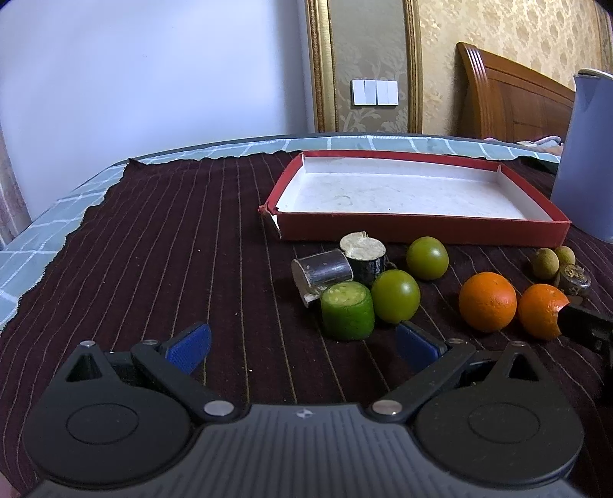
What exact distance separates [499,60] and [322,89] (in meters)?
0.873

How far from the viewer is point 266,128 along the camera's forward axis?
0.929 metres

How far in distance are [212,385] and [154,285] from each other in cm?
12.1

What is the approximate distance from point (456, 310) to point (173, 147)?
3.265 feet

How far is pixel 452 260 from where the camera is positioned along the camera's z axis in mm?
225

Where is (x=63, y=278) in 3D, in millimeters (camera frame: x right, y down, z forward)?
(-278, 28, 245)

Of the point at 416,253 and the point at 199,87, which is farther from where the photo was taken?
the point at 199,87

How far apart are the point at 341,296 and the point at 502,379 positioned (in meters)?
0.117

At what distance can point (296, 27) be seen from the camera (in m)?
0.739

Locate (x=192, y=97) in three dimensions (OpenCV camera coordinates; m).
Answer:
(-0.375, -0.530, 0.812)

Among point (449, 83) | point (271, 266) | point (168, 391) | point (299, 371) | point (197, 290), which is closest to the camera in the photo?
point (168, 391)

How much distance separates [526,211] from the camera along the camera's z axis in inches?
11.27

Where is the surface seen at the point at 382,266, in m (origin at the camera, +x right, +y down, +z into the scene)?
(0.056, 0.009, 0.200)

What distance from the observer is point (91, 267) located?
0.849 ft

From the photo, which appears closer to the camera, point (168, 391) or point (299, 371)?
point (168, 391)

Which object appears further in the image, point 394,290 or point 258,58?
point 258,58

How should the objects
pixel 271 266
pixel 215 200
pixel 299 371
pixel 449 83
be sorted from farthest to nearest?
pixel 449 83, pixel 215 200, pixel 271 266, pixel 299 371

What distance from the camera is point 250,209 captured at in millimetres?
335

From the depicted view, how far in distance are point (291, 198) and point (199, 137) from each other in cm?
74.7

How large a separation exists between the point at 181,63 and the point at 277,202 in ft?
2.721

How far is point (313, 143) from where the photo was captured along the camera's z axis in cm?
57.8

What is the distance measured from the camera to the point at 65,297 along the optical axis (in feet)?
0.716

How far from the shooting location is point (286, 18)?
715 millimetres
